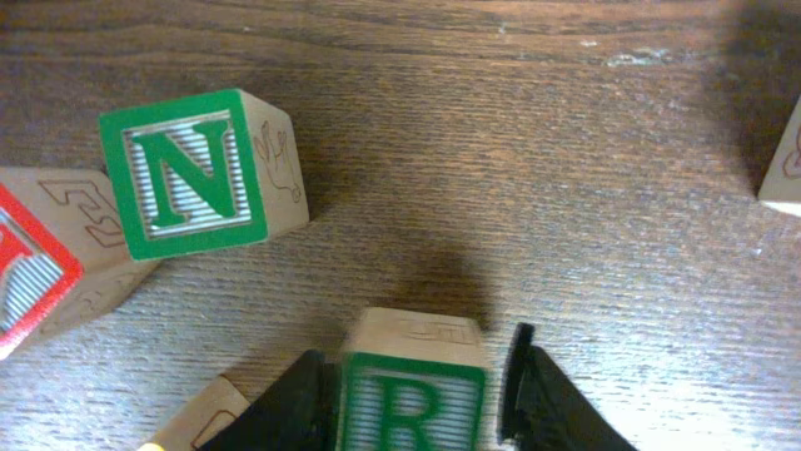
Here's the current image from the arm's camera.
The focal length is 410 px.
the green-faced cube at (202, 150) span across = 1.6 inches.
